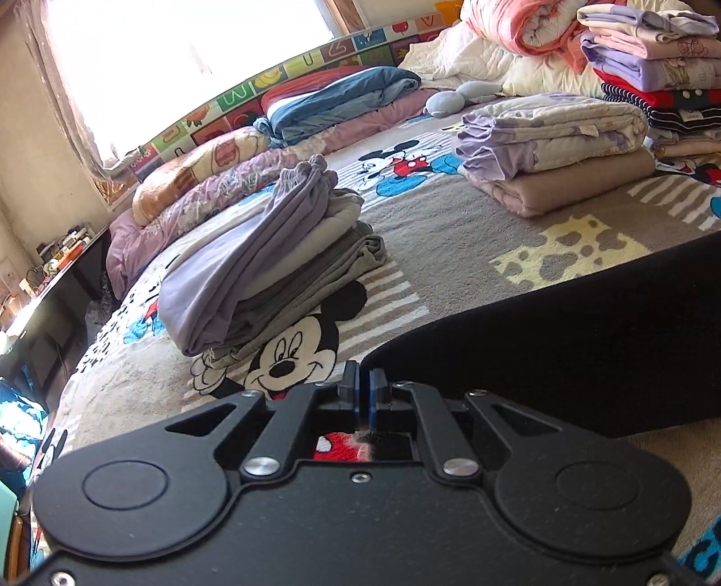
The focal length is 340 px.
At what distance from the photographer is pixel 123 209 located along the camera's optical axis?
1.358 meters

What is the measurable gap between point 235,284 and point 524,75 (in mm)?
987

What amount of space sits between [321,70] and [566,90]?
1093 millimetres

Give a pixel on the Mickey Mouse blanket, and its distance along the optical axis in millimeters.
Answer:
(451,253), 357 millimeters

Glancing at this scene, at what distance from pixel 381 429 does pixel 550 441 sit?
55 millimetres

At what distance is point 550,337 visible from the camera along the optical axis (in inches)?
5.43

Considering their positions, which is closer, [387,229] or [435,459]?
[435,459]

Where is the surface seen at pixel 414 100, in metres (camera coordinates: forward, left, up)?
(1.035, -0.185, 0.665)

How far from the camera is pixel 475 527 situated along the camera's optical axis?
4.3 centimetres

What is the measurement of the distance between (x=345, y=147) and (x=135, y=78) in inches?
46.52

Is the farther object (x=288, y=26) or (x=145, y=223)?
(x=288, y=26)

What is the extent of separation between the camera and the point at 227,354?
0.370 m

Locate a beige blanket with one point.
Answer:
(574, 185)

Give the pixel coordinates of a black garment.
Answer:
(563, 334)

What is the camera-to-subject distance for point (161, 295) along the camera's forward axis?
37.4 centimetres

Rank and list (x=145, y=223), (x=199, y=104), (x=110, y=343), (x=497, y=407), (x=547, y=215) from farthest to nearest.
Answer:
(x=199, y=104)
(x=145, y=223)
(x=110, y=343)
(x=547, y=215)
(x=497, y=407)

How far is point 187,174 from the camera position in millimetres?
1067

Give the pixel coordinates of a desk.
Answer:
(54, 293)

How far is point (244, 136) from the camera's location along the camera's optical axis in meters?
1.086

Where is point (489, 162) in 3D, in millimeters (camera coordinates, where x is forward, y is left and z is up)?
(364, -154, 155)

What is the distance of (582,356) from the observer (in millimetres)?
135
